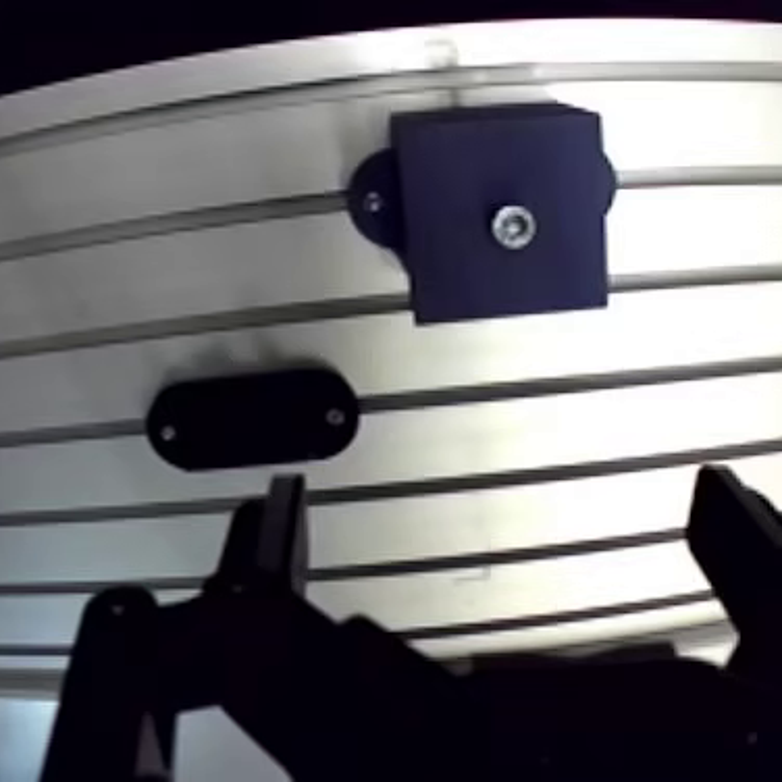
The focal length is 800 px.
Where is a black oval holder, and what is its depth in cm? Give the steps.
Position in the image: (248, 416)
Edge pixels: (144, 426), (359, 404)
Span in the image = sqrt((359 - 144)^2 + (426 - 404)^2) = 216 px
True span ≈ 10.5 cm
Depth = focal length * true span / span in the image = 800 * 10.5 / 216 = 38.9 cm
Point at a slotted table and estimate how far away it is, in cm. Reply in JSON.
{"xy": [772, 354], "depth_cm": 37.4}
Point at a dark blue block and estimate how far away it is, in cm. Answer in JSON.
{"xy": [500, 206], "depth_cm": 27.6}
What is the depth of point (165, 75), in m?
0.319
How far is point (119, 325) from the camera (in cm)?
36.8
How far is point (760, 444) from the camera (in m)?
0.401
